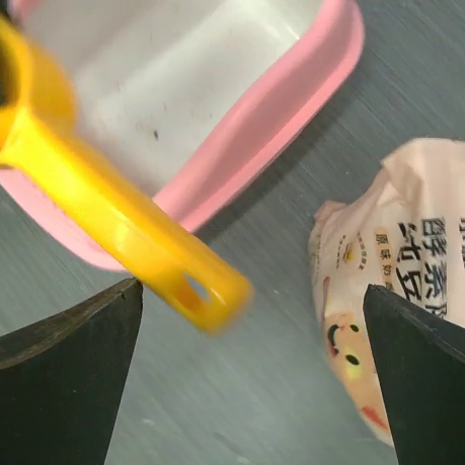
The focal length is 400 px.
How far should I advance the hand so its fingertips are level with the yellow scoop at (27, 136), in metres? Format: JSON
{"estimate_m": 0.047}
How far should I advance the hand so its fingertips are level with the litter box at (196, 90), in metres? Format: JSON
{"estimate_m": 0.343}
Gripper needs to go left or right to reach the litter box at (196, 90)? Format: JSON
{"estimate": "left"}
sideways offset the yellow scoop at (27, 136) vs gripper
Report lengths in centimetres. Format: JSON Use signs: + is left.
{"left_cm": 8.7}
